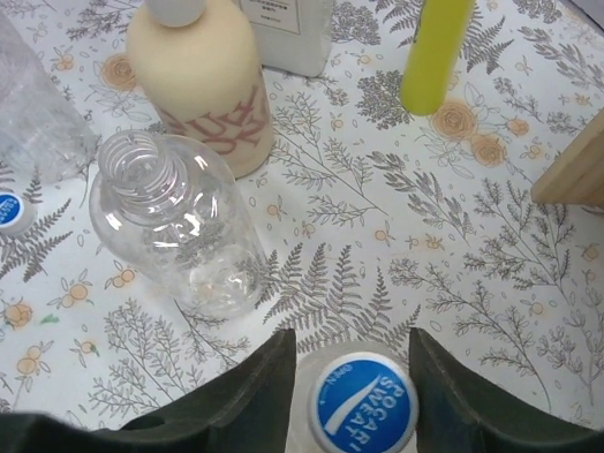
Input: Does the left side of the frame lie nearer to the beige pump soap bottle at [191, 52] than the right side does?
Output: Yes
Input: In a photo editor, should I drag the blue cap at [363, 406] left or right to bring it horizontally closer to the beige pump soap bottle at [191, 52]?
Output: Left
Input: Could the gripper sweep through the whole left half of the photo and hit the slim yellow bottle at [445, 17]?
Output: No
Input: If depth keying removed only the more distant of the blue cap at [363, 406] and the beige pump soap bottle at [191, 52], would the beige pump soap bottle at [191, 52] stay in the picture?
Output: No
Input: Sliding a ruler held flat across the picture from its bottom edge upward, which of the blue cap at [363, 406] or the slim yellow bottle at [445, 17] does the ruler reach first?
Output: The blue cap
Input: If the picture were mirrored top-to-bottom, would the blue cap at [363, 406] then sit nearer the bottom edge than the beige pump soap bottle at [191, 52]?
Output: No
